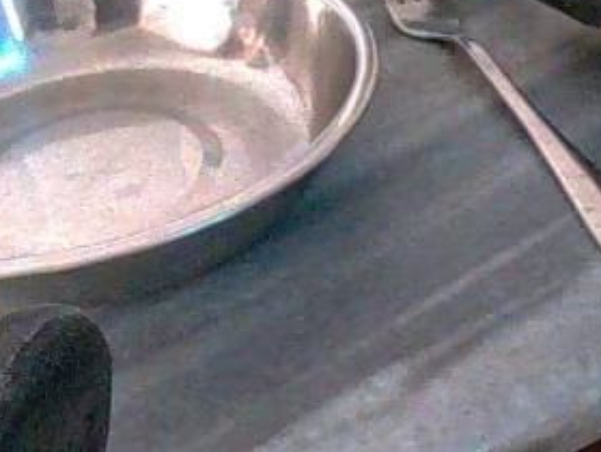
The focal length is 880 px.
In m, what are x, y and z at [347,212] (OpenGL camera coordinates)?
(0.012, 0.003, -0.230)

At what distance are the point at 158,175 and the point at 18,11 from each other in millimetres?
80

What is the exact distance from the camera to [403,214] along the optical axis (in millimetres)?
228

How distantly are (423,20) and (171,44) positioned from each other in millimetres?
85

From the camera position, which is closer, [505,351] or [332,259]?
[505,351]

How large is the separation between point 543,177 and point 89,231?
0.12 metres

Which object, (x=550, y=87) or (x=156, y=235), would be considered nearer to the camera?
(x=156, y=235)

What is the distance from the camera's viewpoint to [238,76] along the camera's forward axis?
0.894ft

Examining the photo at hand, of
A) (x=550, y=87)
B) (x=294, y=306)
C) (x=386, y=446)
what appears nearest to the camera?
(x=386, y=446)

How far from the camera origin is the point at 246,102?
26.5 cm

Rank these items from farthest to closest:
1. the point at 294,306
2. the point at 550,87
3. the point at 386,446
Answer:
the point at 550,87 > the point at 294,306 > the point at 386,446

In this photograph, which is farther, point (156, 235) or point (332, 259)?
point (332, 259)

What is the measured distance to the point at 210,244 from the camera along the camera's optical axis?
195 mm

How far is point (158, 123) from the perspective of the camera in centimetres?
26.4

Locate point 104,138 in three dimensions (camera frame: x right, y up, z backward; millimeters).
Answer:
(-57, 25, -262)

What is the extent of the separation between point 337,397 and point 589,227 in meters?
0.08

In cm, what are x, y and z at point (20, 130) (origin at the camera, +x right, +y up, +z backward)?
(-8.3, 2.8, -26.7)

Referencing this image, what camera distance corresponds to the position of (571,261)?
209 millimetres

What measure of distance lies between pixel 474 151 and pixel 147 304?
0.328 ft

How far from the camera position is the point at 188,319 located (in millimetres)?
205

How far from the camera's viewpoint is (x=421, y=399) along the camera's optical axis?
0.18 meters

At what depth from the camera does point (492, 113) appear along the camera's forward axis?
259mm

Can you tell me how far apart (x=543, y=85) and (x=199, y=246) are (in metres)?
0.13
